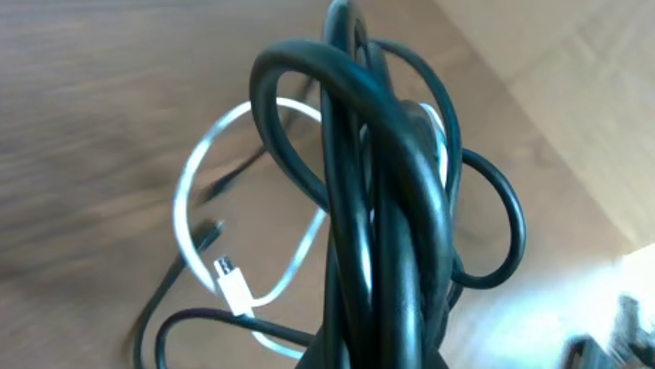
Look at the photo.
How long would a straight line from the point at column 31, row 315 to the point at column 559, row 70 be (centimeters)? Number only.
Answer: 81.6
How much distance separates the camera from the point at column 31, row 315 (centimeters)? Number only.
Answer: 28.2
How far does the point at column 559, row 70 lie from the point of view of this shot (centimeters)? Number only.
Answer: 78.1
For my depth test, please say which of the point at column 136, row 236 and the point at column 564, row 43 is the farther object.
Answer: point at column 564, row 43
